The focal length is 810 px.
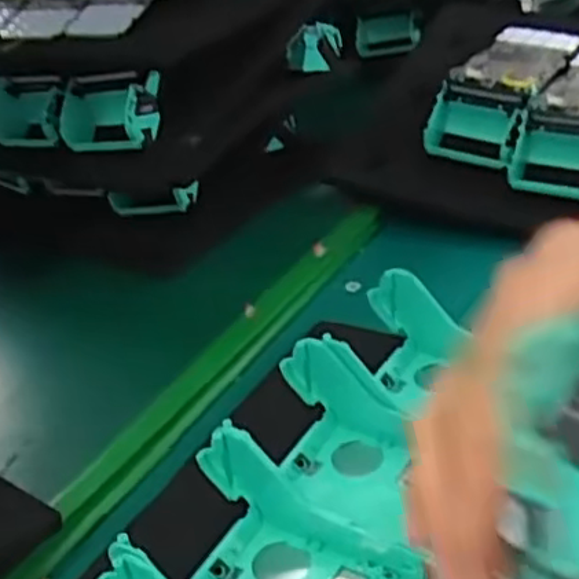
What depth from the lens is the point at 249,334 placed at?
535mm

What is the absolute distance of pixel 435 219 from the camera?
2.061ft

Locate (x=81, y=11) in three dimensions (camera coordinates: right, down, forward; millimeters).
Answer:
(-158, -210, 621)

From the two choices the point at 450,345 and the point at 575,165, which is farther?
the point at 575,165

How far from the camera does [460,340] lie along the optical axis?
1.569ft

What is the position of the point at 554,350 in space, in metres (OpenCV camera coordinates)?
(0.056, 0.013, 0.173)

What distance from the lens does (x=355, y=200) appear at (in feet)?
2.15

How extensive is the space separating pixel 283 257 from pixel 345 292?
0.464ft

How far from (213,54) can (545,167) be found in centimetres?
26.4

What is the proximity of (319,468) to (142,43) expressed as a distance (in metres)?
0.34

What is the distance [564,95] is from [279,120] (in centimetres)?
23.2

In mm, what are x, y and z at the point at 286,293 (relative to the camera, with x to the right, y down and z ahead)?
(-2, 3, 576)

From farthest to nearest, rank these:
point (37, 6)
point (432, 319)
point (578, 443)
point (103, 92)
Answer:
point (37, 6) → point (103, 92) → point (432, 319) → point (578, 443)

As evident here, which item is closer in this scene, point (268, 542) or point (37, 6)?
point (268, 542)

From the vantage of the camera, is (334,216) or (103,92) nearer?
(103,92)

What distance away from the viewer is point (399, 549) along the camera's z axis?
1.180 ft

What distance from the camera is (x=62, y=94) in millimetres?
594

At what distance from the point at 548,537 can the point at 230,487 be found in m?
0.24

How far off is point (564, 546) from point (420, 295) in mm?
317

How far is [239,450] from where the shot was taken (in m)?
0.38

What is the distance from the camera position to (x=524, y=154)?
62.3cm

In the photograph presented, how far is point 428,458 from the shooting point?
0.743ft

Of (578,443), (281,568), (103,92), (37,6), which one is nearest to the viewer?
(578,443)
